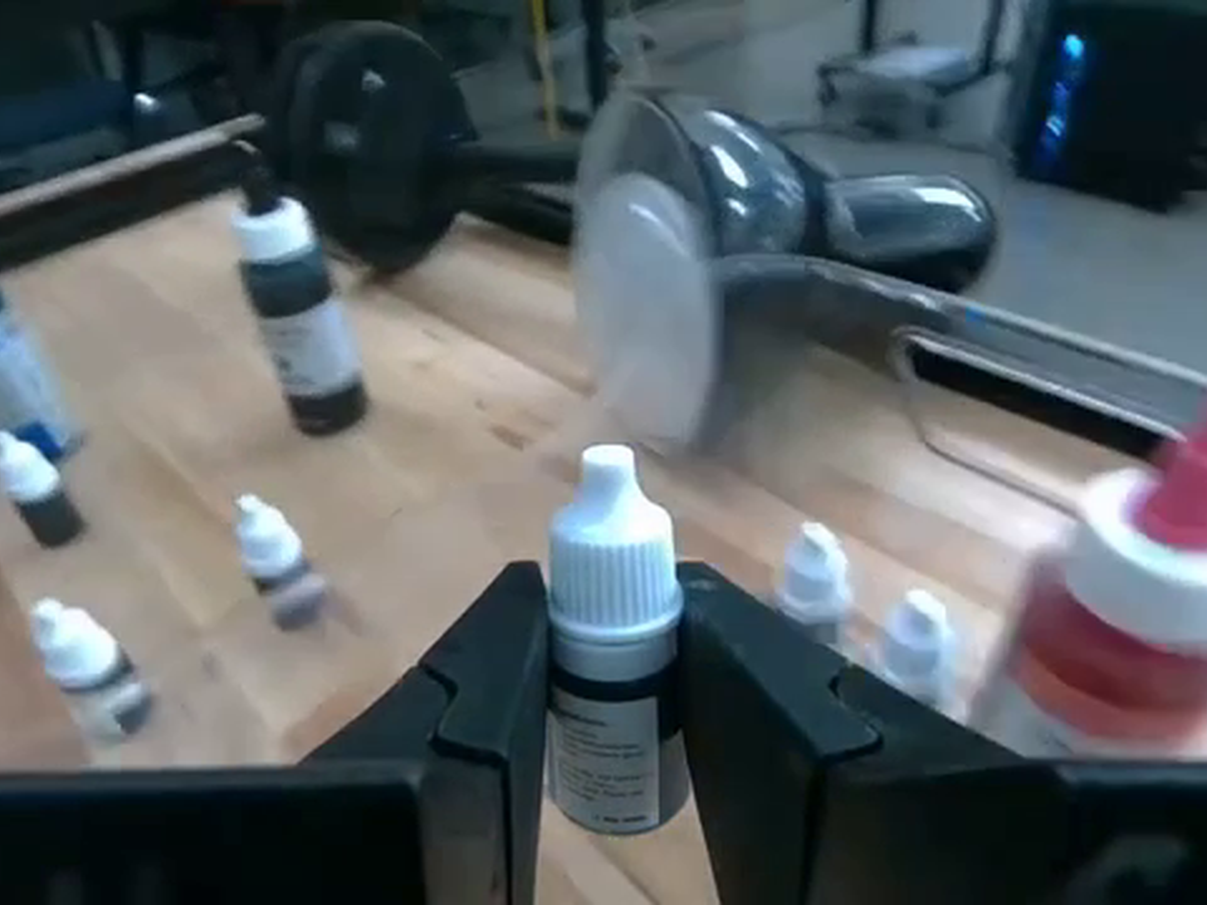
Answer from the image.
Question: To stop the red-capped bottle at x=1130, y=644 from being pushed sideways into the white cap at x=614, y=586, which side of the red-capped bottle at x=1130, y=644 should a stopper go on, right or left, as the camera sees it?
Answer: left

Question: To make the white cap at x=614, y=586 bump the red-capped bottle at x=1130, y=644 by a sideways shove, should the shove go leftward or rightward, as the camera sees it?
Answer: rightward

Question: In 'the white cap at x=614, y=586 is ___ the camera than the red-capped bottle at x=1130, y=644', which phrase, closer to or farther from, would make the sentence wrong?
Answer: farther from

